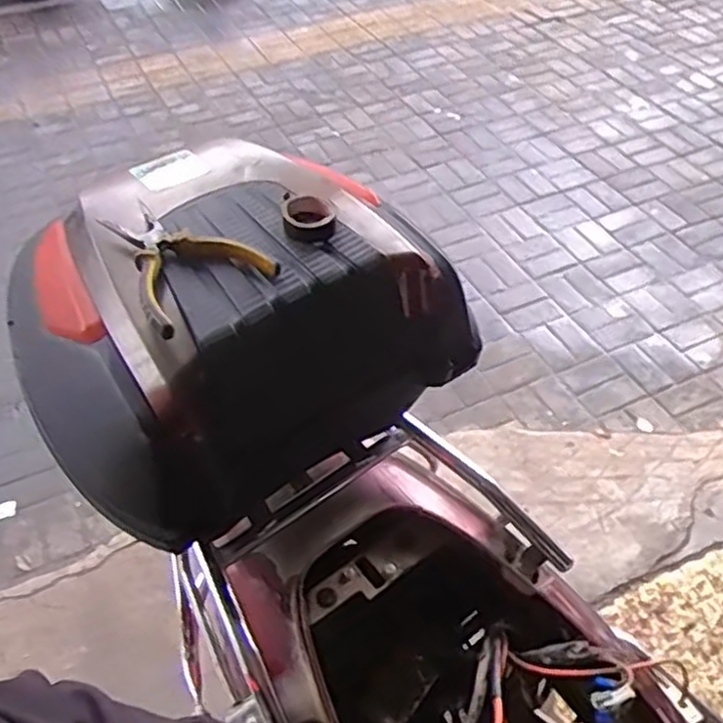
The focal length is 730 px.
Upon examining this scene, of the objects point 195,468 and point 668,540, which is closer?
point 195,468

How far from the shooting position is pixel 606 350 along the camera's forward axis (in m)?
2.402

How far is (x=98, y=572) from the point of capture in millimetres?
1819

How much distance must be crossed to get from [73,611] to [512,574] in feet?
4.396

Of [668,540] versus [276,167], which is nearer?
[276,167]

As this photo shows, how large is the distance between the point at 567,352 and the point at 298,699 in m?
1.885

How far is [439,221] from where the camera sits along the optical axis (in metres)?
2.888

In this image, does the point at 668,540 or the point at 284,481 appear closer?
the point at 284,481

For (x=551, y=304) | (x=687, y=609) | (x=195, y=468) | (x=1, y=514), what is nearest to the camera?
(x=195, y=468)

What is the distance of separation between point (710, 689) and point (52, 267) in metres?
1.477

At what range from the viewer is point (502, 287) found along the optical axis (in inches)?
103.05

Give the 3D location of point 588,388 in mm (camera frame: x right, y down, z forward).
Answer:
(710, 84, 2268)

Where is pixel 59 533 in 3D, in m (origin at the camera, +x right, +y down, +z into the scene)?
(-0.802, 0.457, 1.928)

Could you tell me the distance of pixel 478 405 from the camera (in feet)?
7.185

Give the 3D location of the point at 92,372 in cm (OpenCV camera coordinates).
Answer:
(-21.7, 0.9, 58.8)

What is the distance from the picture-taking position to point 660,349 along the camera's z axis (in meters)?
2.396

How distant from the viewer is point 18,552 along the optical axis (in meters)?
1.920

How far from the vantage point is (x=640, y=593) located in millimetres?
1600

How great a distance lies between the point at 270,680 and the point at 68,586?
126.5 centimetres

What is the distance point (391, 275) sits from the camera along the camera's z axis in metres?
0.614

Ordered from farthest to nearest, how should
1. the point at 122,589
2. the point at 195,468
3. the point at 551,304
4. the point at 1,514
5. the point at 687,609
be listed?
1. the point at 551,304
2. the point at 1,514
3. the point at 122,589
4. the point at 687,609
5. the point at 195,468

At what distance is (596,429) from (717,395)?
17.29 inches

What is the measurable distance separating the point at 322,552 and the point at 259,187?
39.2 centimetres
